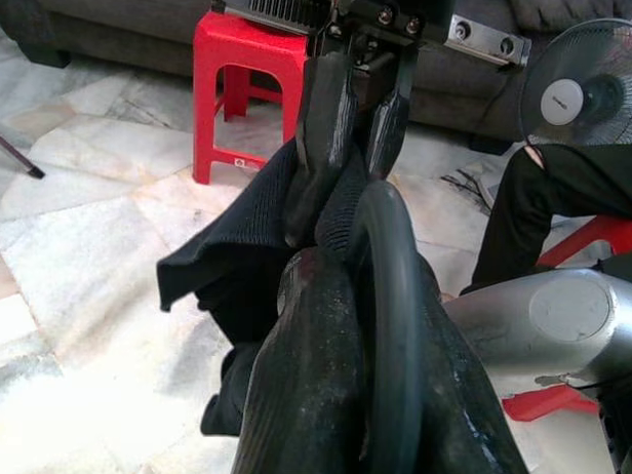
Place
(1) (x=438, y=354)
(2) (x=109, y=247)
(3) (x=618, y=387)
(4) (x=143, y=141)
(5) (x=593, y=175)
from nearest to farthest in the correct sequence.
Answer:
(1) (x=438, y=354)
(3) (x=618, y=387)
(5) (x=593, y=175)
(2) (x=109, y=247)
(4) (x=143, y=141)

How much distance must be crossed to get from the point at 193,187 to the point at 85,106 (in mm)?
506

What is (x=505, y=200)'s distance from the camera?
0.813 metres

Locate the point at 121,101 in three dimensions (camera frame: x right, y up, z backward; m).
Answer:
(-0.646, 0.452, -1.377)

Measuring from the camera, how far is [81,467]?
75.3 centimetres

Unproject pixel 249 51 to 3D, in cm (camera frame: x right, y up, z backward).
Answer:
(-15.4, 43.1, -96.3)

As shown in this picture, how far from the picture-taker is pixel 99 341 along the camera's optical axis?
891mm

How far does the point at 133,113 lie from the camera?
4.418 feet

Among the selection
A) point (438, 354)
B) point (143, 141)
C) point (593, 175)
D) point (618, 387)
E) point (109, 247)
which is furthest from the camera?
point (143, 141)

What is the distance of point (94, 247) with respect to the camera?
3.371 ft

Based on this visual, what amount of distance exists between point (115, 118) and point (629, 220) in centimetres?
138.9

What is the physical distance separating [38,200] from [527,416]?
1318mm

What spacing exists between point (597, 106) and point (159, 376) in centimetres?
115.9

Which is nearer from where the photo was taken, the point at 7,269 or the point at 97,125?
the point at 7,269

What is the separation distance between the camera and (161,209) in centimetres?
112.3

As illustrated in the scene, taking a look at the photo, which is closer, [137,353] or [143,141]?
[137,353]

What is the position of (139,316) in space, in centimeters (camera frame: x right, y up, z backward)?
(-39.9, -18.0, -93.4)

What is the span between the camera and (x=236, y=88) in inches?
53.21

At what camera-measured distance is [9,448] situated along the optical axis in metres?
0.759

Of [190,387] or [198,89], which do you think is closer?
[190,387]

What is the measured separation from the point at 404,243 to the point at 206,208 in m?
1.130

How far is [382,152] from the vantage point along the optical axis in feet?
0.527

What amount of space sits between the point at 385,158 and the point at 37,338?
980mm
